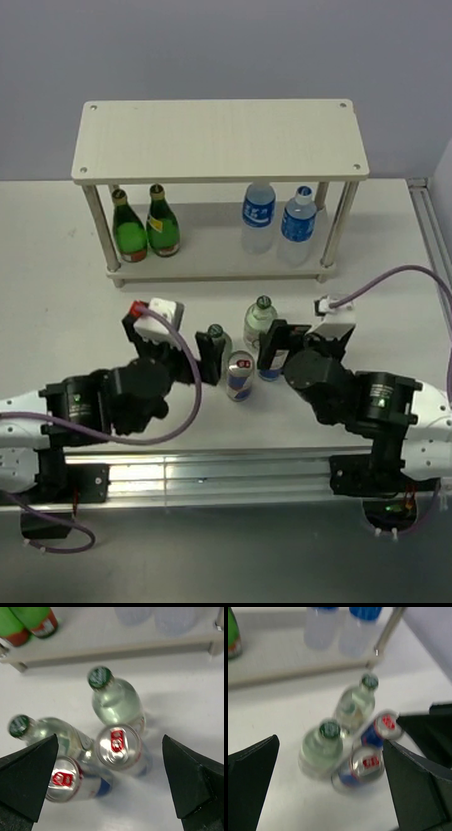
lateral gap from the fingertips to the bottle at (323, 749): Left: 14 millimeters.
the can at (362, 766) depth along approach from the gripper tips: 29 millimeters.
the can at (362, 766) sideways correction: Right: 39 millimeters.
depth of the bottle at (323, 749): 249 millimeters.
